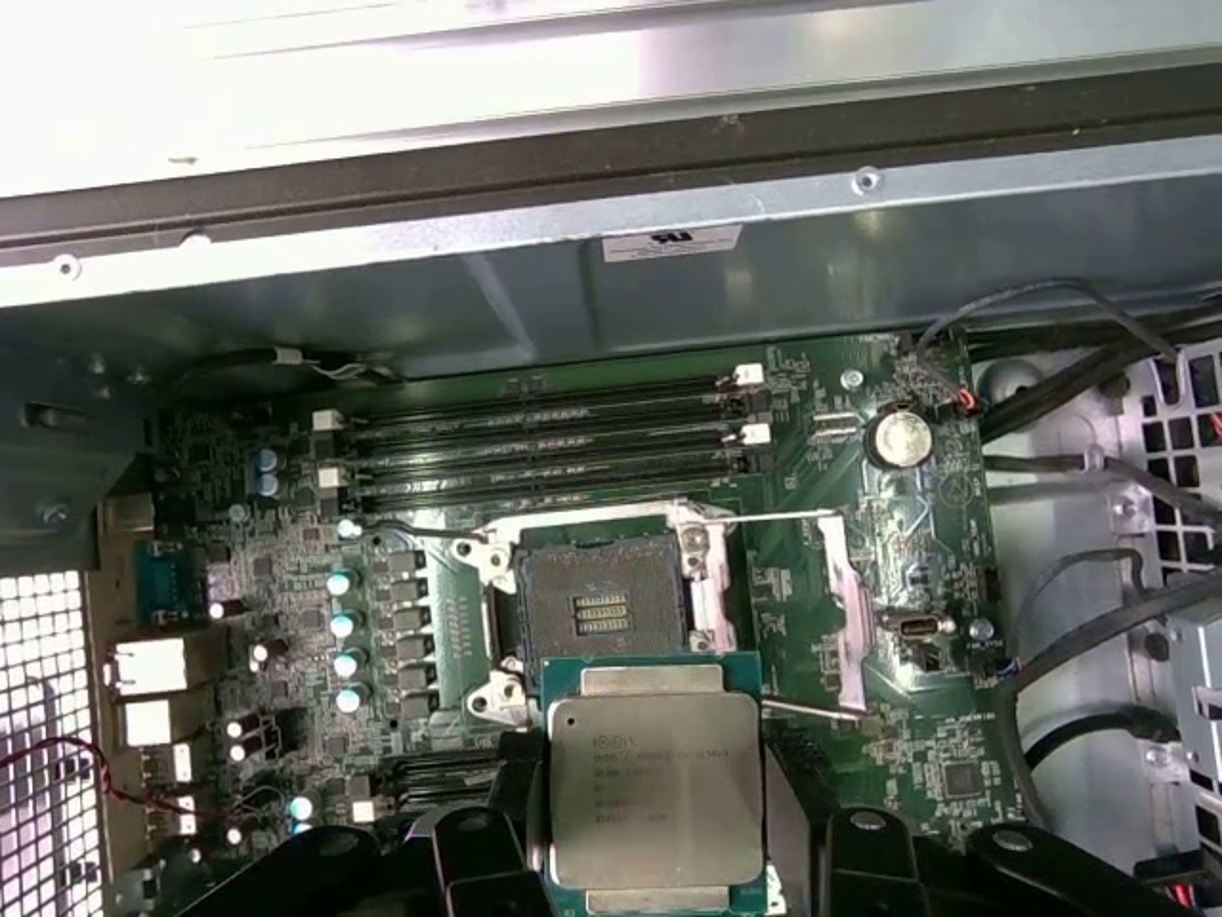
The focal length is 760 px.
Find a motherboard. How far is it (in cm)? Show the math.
Pixel: (396, 549)
Opposite edges: (125, 658), (996, 581)
Size in pixels = sqrt((996 - 125)**2 + (658 - 581)**2) = 874 px
Actual size ~ 29.7 cm
Distance = focal length * actual size / size in pixels = 760 * 29.7 / 874 = 25.8 cm
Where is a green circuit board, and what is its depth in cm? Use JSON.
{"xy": [472, 449], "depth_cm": 27.5}
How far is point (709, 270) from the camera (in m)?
0.18
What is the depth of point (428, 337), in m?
0.23
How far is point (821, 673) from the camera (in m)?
0.27
